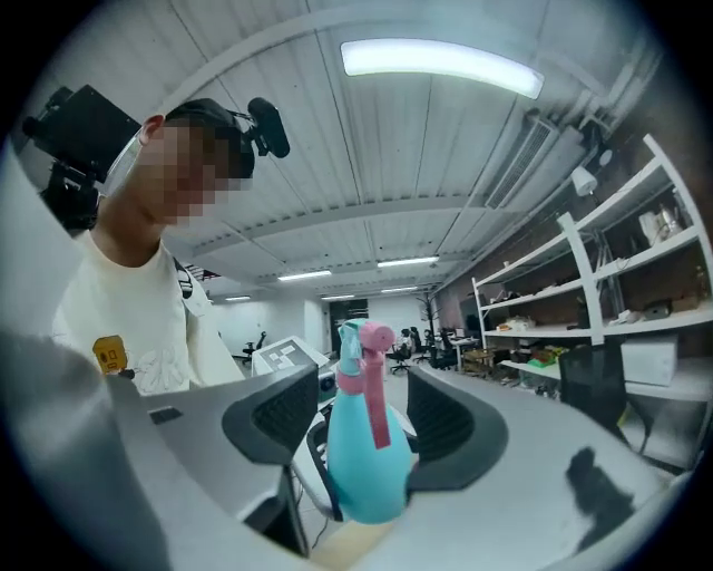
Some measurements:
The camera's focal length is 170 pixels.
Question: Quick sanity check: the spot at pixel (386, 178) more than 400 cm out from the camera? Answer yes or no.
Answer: no

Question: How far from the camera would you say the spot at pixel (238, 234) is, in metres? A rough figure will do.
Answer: 2.30 m.

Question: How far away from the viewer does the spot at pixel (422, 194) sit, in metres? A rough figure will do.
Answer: It's roughly 2.01 m from the lens.

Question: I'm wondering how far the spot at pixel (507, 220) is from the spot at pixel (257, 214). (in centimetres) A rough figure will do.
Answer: About 410 cm.

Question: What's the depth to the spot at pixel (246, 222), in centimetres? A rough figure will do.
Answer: That's 222 cm.

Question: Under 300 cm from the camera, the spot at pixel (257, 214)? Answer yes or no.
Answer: yes

